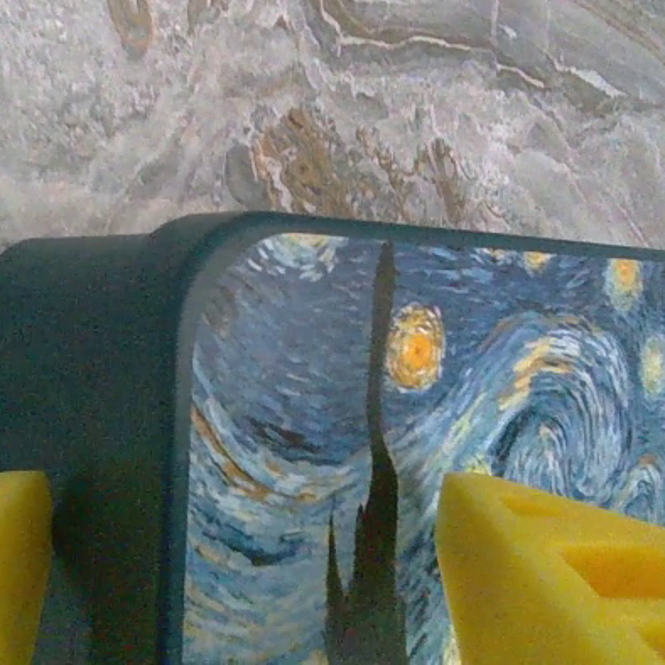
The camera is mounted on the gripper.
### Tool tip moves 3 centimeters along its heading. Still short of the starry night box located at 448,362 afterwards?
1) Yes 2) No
2)

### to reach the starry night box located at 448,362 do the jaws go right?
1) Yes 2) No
1)

